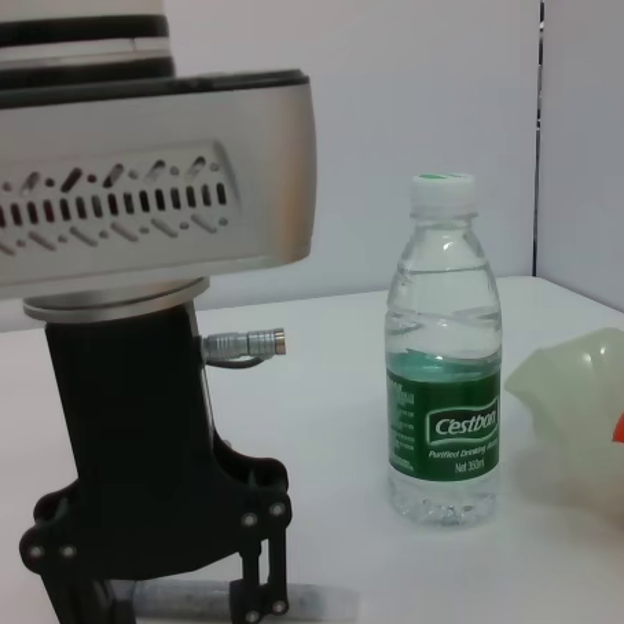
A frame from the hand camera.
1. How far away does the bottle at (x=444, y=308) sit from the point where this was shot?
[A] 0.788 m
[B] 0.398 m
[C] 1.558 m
B
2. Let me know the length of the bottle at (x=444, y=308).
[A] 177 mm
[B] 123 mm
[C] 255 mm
A
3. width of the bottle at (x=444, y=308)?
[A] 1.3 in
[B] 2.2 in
B
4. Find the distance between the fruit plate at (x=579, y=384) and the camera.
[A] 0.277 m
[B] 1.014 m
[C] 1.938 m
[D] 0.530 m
D
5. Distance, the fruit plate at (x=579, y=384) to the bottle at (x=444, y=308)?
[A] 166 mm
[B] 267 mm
A
